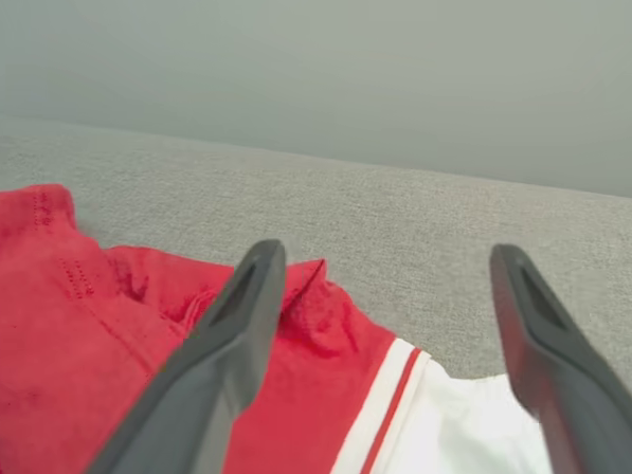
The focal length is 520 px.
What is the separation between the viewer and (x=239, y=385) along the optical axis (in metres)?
0.086

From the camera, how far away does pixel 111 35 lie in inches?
26.01

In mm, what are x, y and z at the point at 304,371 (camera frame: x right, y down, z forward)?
(-5, 60, 236)

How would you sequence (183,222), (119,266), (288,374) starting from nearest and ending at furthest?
(288,374)
(119,266)
(183,222)

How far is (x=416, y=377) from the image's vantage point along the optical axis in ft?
0.753

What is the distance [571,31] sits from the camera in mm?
483

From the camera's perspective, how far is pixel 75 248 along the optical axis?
257 millimetres

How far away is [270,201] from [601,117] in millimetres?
388

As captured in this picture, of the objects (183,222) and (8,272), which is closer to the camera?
(8,272)

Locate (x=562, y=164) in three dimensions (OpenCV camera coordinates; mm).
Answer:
(284, -83, 570)

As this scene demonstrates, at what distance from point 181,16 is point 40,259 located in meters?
0.454

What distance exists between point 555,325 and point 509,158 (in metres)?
0.549

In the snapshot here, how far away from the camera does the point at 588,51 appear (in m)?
0.491

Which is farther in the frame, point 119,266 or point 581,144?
point 581,144

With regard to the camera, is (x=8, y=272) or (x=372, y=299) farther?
(x=372, y=299)

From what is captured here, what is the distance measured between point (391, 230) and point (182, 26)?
429 mm

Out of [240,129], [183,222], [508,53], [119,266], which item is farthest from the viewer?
[240,129]

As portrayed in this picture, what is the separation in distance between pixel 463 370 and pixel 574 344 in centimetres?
17.5

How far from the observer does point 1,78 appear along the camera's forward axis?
2.522 feet

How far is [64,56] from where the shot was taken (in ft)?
2.320

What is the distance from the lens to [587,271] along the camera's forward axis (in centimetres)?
30.2

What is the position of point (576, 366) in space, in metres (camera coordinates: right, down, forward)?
(0.038, 0.019, 0.074)

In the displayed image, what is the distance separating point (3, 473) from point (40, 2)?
652 mm
